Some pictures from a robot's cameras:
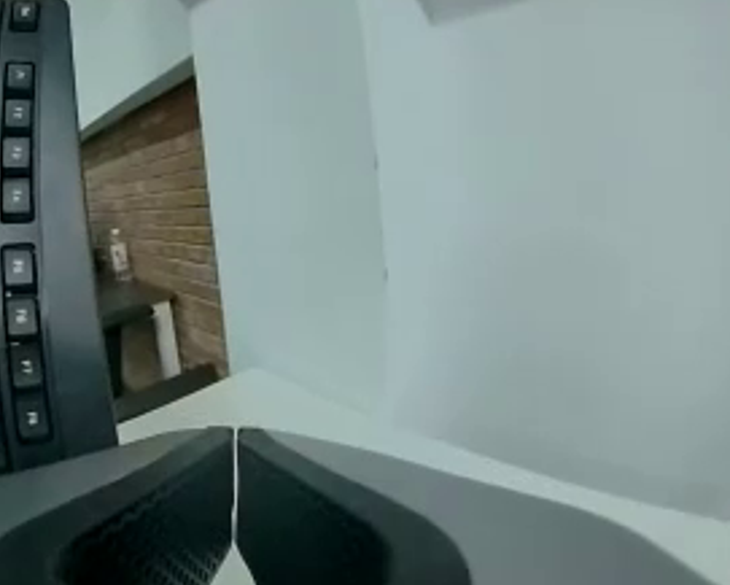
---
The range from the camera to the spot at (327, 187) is 55 cm.
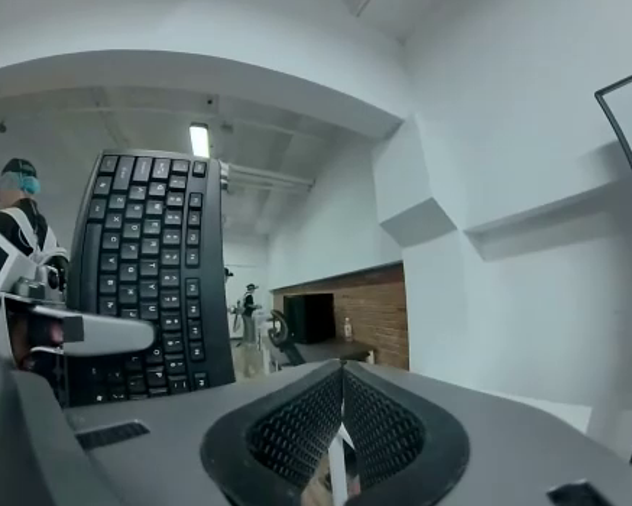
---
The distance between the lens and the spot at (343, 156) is 219 cm.
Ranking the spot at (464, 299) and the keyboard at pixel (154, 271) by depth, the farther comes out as the spot at (464, 299).
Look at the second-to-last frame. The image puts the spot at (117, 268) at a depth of 149 cm.
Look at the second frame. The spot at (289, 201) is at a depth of 413 cm.
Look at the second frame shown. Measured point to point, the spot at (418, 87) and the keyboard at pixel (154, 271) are 168 cm apart.
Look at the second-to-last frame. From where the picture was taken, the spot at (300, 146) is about 56 cm away.
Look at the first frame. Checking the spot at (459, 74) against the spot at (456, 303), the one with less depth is the spot at (459, 74).
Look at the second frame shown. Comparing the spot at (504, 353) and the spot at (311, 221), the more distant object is the spot at (311, 221).
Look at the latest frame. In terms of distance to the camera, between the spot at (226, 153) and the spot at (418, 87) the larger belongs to the spot at (226, 153).
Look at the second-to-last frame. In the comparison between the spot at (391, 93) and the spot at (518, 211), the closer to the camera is the spot at (391, 93).
